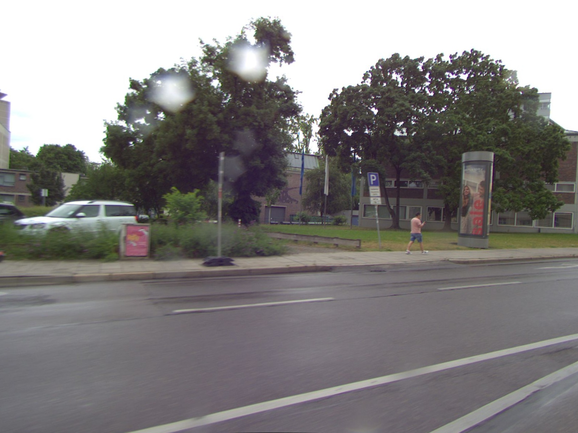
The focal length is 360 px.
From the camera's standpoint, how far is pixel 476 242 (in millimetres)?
18636

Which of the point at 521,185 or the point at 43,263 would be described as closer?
the point at 43,263

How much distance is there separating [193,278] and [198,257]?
5.95 feet

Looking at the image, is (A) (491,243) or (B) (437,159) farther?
(B) (437,159)

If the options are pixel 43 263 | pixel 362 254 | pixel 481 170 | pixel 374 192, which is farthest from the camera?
pixel 481 170

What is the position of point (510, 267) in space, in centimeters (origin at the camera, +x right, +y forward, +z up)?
(728, 1201, -161)

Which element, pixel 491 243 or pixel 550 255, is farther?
pixel 491 243

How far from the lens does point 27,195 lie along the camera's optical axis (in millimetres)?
54919

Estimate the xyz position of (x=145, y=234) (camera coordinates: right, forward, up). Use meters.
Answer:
(-4.32, 10.52, -0.53)

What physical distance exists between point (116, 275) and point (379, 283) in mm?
6233

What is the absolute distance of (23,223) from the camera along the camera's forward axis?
1050 centimetres

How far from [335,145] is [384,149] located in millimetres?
4582

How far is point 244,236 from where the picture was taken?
1236 centimetres

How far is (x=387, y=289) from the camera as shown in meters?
7.80

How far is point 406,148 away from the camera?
104ft

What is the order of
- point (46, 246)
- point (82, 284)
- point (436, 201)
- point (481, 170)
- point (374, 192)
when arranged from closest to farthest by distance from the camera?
point (82, 284), point (46, 246), point (374, 192), point (481, 170), point (436, 201)

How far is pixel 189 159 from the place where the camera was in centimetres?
2453

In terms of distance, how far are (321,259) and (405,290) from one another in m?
3.99

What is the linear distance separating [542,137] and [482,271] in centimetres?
2550

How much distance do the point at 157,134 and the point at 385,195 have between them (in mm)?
23442

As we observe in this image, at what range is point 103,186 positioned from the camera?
27489 mm

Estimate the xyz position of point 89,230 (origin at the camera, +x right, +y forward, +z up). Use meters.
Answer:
(-5.98, 10.38, -0.40)

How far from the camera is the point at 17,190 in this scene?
54.2m
